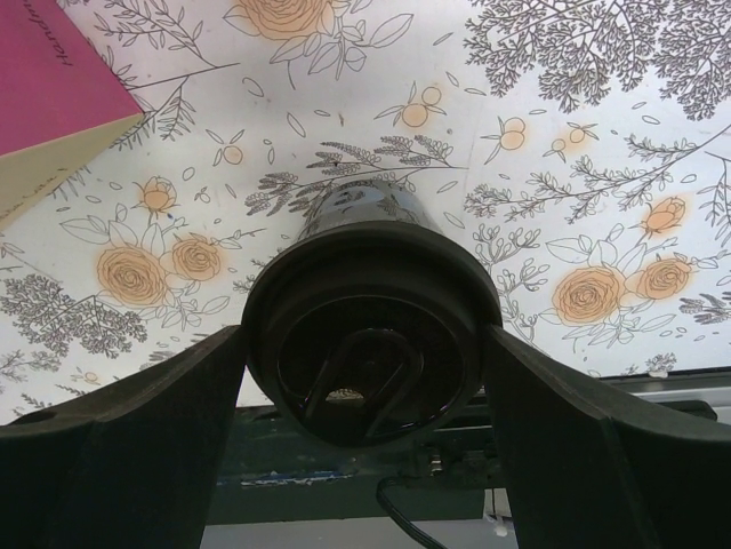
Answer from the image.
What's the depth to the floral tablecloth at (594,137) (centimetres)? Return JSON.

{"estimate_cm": 21.0}

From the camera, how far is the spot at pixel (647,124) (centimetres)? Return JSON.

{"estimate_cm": 20.7}

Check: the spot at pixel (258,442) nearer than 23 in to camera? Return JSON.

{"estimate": true}

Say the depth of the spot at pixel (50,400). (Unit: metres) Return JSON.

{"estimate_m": 0.307}

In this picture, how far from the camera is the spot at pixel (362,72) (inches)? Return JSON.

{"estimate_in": 7.8}

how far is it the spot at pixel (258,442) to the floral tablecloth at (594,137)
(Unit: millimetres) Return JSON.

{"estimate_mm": 287}

